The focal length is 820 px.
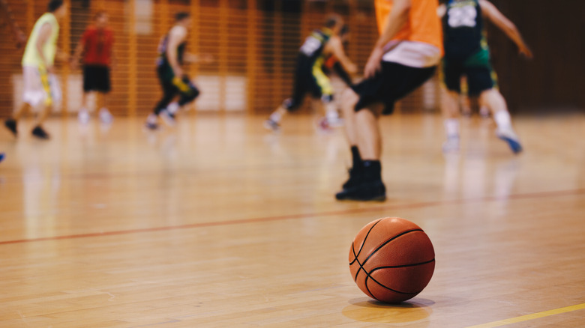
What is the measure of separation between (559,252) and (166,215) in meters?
2.41

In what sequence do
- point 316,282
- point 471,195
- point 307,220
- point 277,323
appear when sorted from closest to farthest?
point 277,323 → point 316,282 → point 307,220 → point 471,195

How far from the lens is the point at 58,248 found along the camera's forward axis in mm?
4023

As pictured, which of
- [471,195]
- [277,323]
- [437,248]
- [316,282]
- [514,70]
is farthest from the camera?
[514,70]

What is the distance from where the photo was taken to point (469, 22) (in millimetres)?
9328

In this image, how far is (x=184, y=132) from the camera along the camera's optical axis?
14.0 meters

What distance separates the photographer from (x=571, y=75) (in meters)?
25.7

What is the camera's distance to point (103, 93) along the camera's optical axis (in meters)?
16.8

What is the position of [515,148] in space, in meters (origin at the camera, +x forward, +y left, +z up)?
(9.58, -2.61, 0.18)

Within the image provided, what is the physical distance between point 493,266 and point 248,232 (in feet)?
4.87

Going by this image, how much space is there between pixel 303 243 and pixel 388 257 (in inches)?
52.7

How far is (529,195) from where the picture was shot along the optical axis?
6207 mm

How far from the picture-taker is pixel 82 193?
243 inches

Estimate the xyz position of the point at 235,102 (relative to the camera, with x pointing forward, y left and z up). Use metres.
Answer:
(21.88, 1.53, 1.63)

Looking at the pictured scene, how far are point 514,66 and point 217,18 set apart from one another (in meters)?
9.00

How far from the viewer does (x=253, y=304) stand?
2.94 meters

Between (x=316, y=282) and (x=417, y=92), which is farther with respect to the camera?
(x=417, y=92)

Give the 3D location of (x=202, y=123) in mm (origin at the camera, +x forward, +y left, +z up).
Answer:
(16891, 1861, 826)

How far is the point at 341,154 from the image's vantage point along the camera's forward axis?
9883 mm

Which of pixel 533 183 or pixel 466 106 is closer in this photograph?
pixel 533 183

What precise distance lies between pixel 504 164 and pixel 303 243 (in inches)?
197

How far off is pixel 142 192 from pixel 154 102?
14.5 metres

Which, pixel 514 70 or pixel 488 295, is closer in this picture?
pixel 488 295
